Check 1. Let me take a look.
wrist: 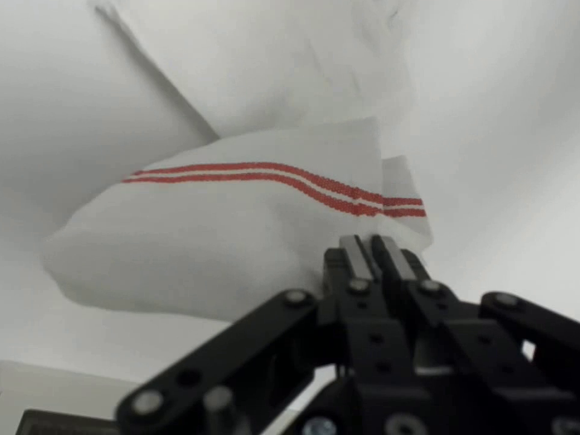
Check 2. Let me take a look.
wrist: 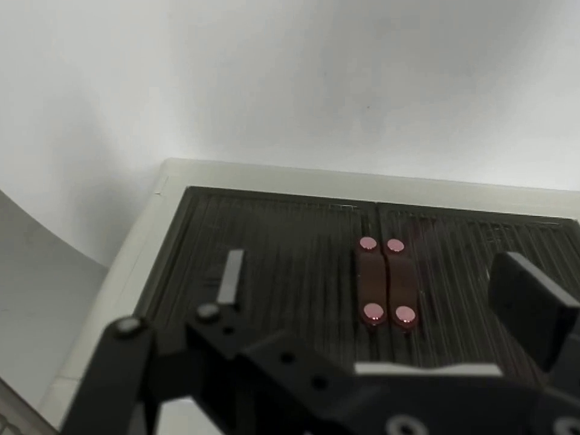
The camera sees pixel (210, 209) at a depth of 42.5 cm.
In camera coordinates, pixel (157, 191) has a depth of 43.7 cm.
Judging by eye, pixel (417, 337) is 32.4 cm from the camera.
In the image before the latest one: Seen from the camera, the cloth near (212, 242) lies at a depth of 17.2 cm.
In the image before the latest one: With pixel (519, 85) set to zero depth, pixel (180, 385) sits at -28.6 cm.
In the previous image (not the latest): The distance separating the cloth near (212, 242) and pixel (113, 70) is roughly 19.0 cm.
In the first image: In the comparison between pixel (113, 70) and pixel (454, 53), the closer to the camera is pixel (113, 70).
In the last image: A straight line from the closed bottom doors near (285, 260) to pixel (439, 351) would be 14.0 cm long.
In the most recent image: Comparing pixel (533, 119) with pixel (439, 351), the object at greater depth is pixel (533, 119).
